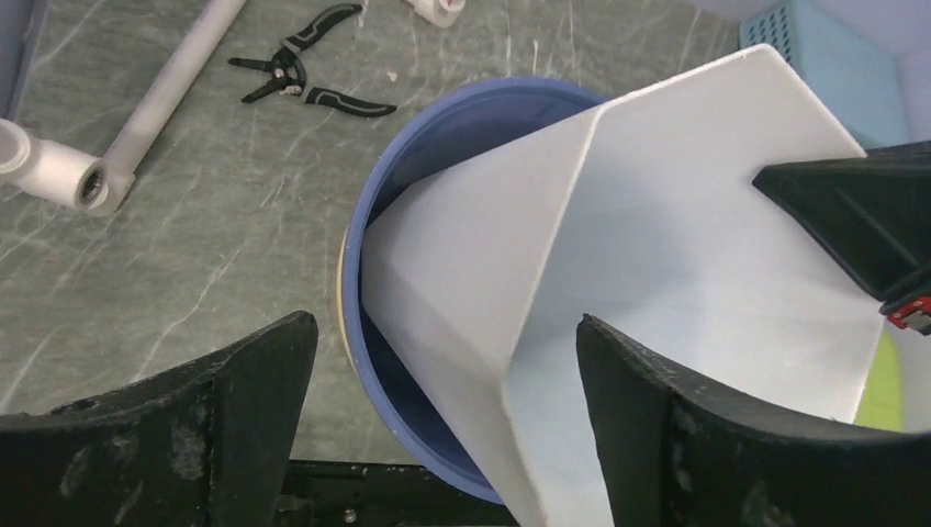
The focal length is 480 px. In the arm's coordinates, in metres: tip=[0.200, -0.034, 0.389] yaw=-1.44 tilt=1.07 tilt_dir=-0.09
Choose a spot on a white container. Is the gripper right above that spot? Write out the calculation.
White container: at (606, 220)
Where the gripper would land: (324, 330)
Error right in the picture ~ 0.131 m
Error up in the picture ~ 0.066 m
Picture right, in the arm's axes = (cos(yaw), sin(yaw)) = (cos(-1.44), sin(-1.44)) = (0.130, -0.991)
Picture up, in the arm's axes = (-sin(yaw), cos(yaw)) = (0.991, 0.130)
Move = error right * picture right + error up * picture up = 0.131 * (0.130, -0.991) + 0.066 * (0.991, 0.130) = (0.082, -0.121) m
New position = tip + move = (0.200, -0.034) + (0.082, -0.121) = (0.282, -0.155) m
Distance to move = sqrt(0.082**2 + (-0.121)**2) = 0.146 m
Lined up (within 0.02 m)? 0.146 >= 0.02, so no
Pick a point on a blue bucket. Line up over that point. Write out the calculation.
Blue bucket: at (495, 110)
Where the gripper would land: (324, 330)
Error right in the picture ~ 0.068 m
Error up in the picture ~ 0.132 m
Picture right, in the arm's axes = (cos(yaw), sin(yaw)) = (cos(-1.44), sin(-1.44)) = (0.130, -0.991)
Picture up, in the arm's axes = (-sin(yaw), cos(yaw)) = (0.991, 0.130)
Move = error right * picture right + error up * picture up = 0.068 * (0.130, -0.991) + 0.132 * (0.991, 0.130) = (0.140, -0.050) m
New position = tip + move = (0.200, -0.034) + (0.140, -0.050) = (0.340, -0.084) m
Distance to move = sqrt(0.140**2 + (-0.050)**2) = 0.149 m
Lined up before the move (within 0.02 m)? 0.149 >= 0.02, so no
